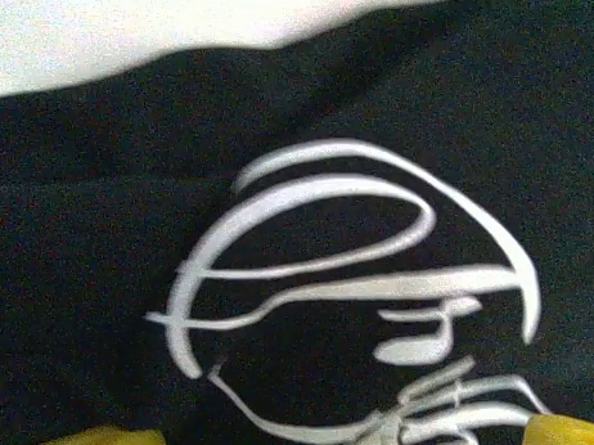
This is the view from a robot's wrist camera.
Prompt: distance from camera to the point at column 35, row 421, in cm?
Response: Approximately 8.1 cm.

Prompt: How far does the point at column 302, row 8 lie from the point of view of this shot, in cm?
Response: Approximately 12.0 cm.

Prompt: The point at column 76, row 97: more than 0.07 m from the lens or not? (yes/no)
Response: Yes.

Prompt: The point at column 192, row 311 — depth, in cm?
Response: Approximately 9.0 cm.

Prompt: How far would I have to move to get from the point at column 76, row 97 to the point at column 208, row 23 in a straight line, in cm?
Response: Approximately 3.1 cm.

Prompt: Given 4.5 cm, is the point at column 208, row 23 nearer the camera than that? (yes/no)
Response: No.

